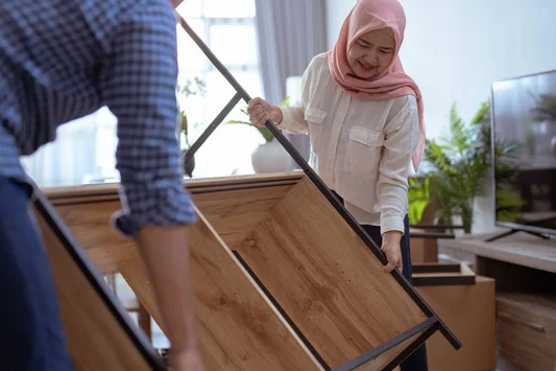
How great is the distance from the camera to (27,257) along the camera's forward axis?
739 mm

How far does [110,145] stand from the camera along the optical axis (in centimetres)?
492

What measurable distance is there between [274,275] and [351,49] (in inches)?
25.0

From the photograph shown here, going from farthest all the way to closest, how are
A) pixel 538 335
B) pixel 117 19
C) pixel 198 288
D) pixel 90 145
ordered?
pixel 90 145 > pixel 538 335 > pixel 198 288 > pixel 117 19

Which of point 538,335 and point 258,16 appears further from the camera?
point 258,16

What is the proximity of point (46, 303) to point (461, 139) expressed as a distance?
279 centimetres

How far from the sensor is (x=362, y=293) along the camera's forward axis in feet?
5.45

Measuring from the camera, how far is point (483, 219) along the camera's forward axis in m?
3.38

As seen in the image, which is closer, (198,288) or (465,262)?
(198,288)

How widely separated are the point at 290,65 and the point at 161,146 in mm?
4946

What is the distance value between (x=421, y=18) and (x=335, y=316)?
2.70 metres

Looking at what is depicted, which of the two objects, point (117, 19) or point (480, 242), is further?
point (480, 242)

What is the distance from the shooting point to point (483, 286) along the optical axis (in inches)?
101

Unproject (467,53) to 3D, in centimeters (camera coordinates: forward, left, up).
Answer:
(346, -98, 68)

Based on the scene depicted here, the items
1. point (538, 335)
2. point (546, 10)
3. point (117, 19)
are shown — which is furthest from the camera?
point (546, 10)

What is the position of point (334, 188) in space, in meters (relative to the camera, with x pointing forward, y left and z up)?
(1.84, -0.15, -0.01)

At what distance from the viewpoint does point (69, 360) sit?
789mm

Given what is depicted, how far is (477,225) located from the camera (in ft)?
11.3

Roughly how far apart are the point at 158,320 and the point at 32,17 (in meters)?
1.17

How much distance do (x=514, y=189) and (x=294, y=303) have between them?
1.41 meters

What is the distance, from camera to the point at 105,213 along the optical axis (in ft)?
4.49

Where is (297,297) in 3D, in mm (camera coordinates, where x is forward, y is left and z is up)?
(1785, -52, -295)

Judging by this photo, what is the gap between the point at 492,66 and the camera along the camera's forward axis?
3.22m
